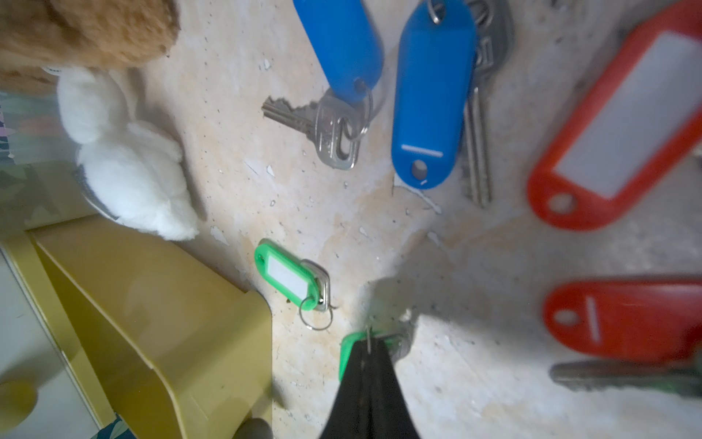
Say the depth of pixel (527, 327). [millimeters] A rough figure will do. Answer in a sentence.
Relative to the camera, pixel (527, 327) sits at a depth of 81 millimeters.
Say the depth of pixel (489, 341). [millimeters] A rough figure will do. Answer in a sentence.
Relative to the camera, pixel (489, 341) sits at a depth of 90 millimeters.
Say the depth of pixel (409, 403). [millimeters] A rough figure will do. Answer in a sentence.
Relative to the camera, pixel (409, 403) sits at a depth of 120 millimeters.
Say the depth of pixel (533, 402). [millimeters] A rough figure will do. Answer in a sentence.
Relative to the camera, pixel (533, 402) sits at a depth of 88 millimeters.
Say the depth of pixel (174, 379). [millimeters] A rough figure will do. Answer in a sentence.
Relative to the camera, pixel (174, 379) sits at a depth of 116 millimeters.
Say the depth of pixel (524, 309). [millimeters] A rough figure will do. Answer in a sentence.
Relative to the camera, pixel (524, 309) sits at a depth of 80 millimeters.
